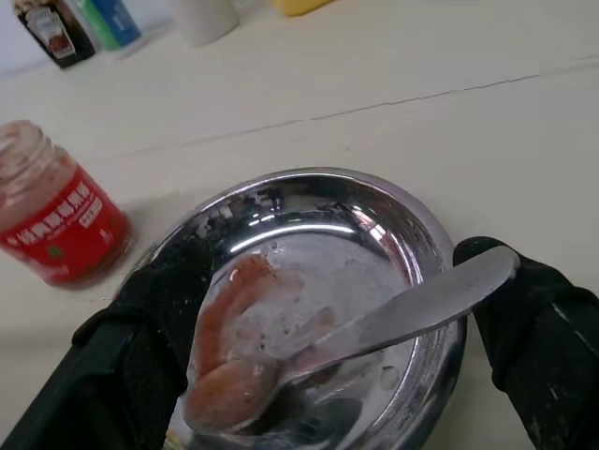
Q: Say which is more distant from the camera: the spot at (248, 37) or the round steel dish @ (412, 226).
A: The spot at (248, 37).
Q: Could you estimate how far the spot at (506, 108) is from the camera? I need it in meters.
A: Approx. 0.208 m.
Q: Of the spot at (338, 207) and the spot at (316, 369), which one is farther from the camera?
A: The spot at (338, 207).
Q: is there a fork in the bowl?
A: no, there isn't.
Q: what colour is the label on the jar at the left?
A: the label is red with white writing.
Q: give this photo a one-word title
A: spoonful
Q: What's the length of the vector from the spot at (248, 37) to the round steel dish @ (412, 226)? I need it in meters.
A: Approx. 0.372 m.
